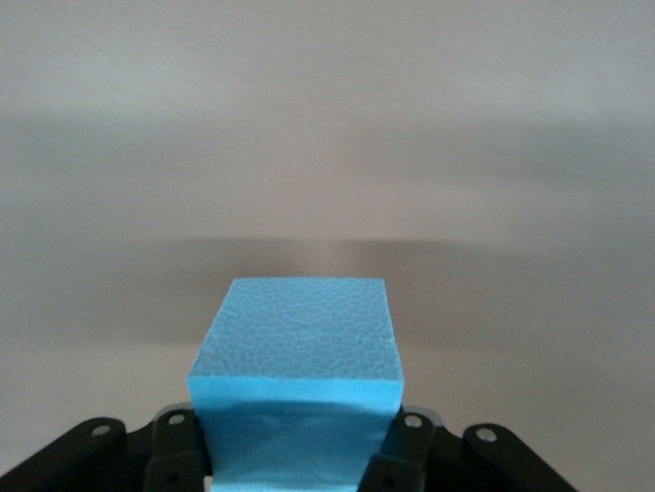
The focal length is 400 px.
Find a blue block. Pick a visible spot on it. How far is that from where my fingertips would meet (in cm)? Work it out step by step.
Where the fingertips would meet: pixel (305, 400), depth ≈ 16.4 cm
Blue block: pixel (297, 381), depth ≈ 11.3 cm
Ahead = object depth - fingertip depth = 11.3 - 16.4 = -5.1 cm
Right of the fingertips ≈ 0.1 cm
Down from the fingertips ≈ -2.5 cm
Straight-line distance = √(ahead² + right² + down²) = √((-5.1)² + 0.1² + (-2.5)²) = 5.7 cm
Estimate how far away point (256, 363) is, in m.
0.118
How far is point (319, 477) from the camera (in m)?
0.127
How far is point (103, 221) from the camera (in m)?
0.231
